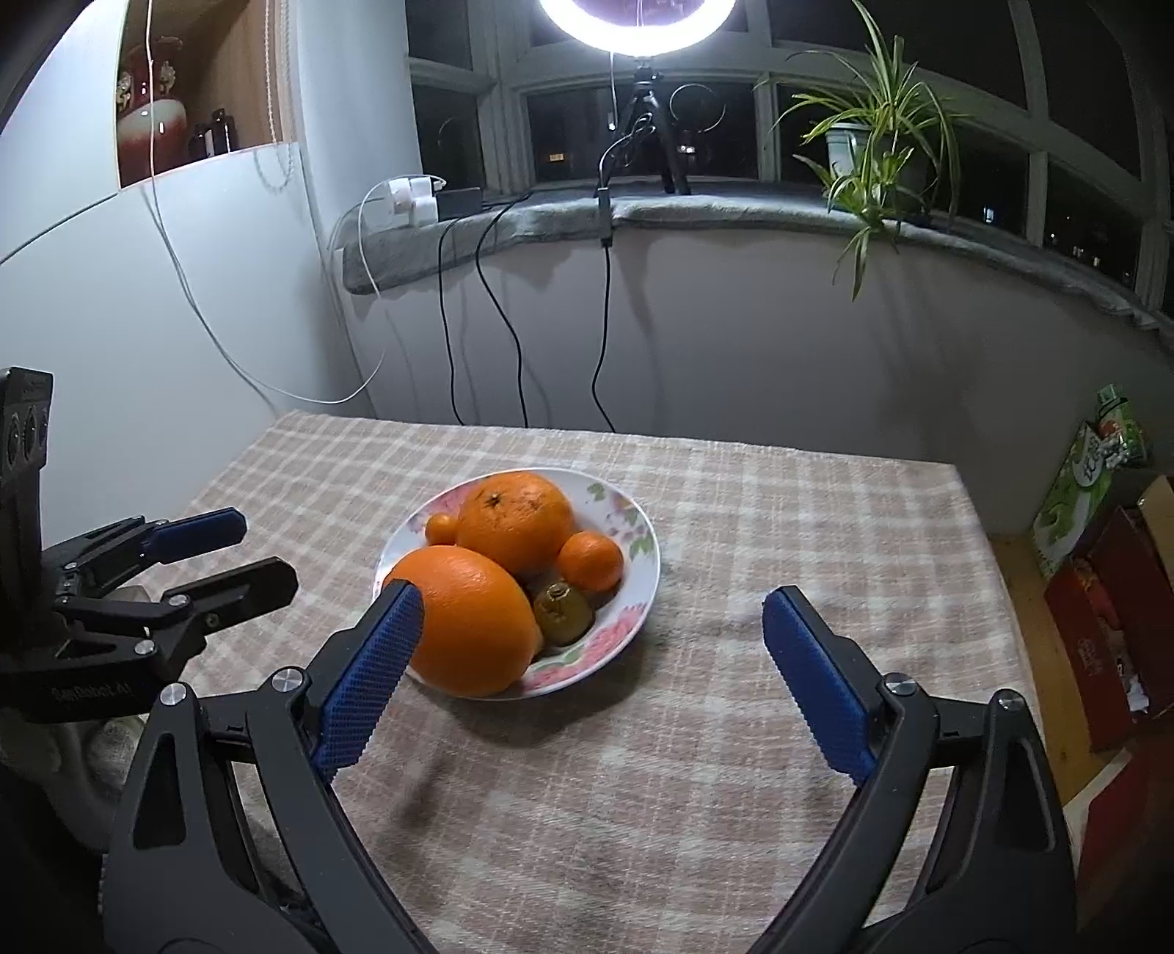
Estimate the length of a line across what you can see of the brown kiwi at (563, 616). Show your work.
True size ≈ 3.4 cm
Opposite edges: (544, 587), (578, 638)
Size in the image = √((578 − 544)² + (638 − 587)²) = 61 px
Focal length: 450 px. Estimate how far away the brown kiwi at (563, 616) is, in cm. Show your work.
Distance = focal length × true size ÷ size in the image = 450 × 3.4 ÷ 61 = 25.1 cm
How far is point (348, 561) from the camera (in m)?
0.315
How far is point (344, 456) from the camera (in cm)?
43.3
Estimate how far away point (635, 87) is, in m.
0.438
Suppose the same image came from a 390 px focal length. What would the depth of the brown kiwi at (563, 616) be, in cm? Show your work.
Distance = focal length × true size ÷ size in the image = 390 × 3.4 ÷ 61 = 21.7 cm
